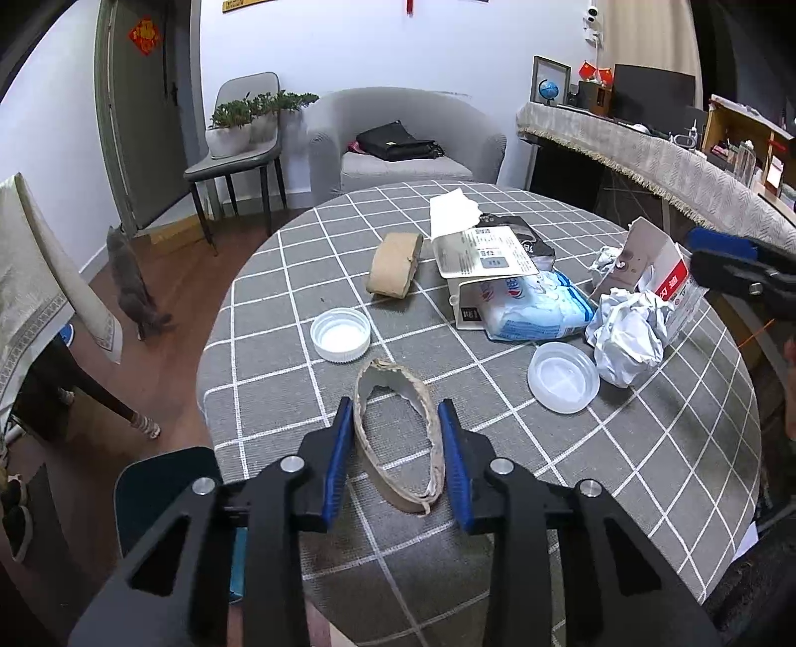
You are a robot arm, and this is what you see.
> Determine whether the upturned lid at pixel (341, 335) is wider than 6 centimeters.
No.
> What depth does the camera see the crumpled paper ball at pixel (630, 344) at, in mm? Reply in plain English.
The camera sees the crumpled paper ball at pixel (630, 344) at a depth of 114 millimeters.
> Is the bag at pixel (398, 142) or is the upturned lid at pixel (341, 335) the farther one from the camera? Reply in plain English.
Of the bag at pixel (398, 142) and the upturned lid at pixel (341, 335), the more distant from the viewpoint is the bag.
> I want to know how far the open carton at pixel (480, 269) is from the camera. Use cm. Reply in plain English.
The open carton at pixel (480, 269) has a depth from the camera of 15.2 centimeters.
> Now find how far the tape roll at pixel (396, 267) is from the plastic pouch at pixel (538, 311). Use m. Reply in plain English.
The estimated distance from the tape roll at pixel (396, 267) to the plastic pouch at pixel (538, 311) is 0.084 meters.
